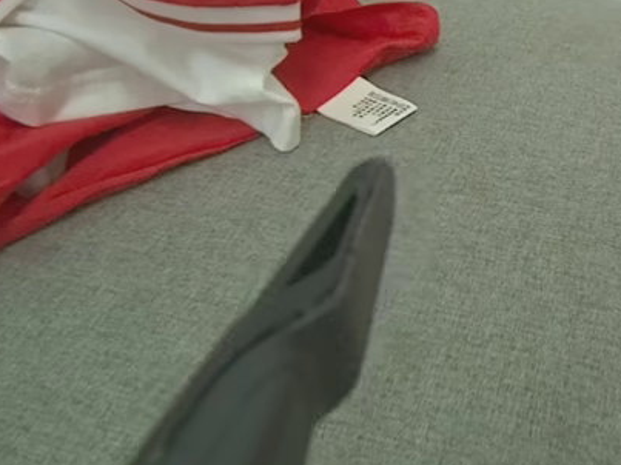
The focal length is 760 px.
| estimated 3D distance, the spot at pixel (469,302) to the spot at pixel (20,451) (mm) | 117 |
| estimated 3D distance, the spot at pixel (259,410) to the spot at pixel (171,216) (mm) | 195 |
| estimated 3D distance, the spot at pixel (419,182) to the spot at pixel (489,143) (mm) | 35 |
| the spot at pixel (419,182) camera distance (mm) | 265 |
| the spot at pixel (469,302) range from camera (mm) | 225 |
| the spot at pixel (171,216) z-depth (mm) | 267 |
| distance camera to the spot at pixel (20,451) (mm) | 215 |
